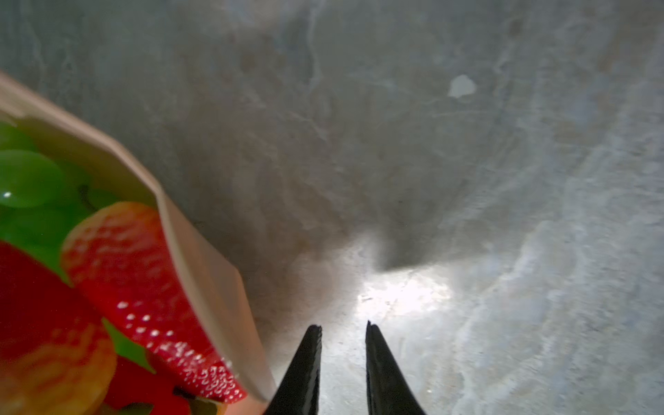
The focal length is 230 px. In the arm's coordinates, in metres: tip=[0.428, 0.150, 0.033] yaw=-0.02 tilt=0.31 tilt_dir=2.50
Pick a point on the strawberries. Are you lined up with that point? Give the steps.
Strawberries: pixel (136, 273)
Going straight down, the gripper lands at: (352, 294)
Offset right in the image: about -0.063 m
Offset up in the image: about 0.033 m
Image right, in the arm's axes = (cos(yaw), sin(yaw)) = (cos(-0.02), sin(-0.02)) = (1.000, -0.020)
Image up, in the arm's axes = (-sin(yaw), cos(yaw)) = (0.020, 1.000)
Move = offset right * image right + offset up * image up = -0.063 * (1.000, -0.020) + 0.033 * (0.020, 1.000) = (-0.062, 0.034) m
Target = tip + move = (0.428, 0.150) + (-0.062, 0.034) = (0.366, 0.184) m
Length of the move = sqrt((-0.062)^2 + 0.034^2) = 0.071 m
Lined up (within 0.02 m)? 0.071 >= 0.02, so no
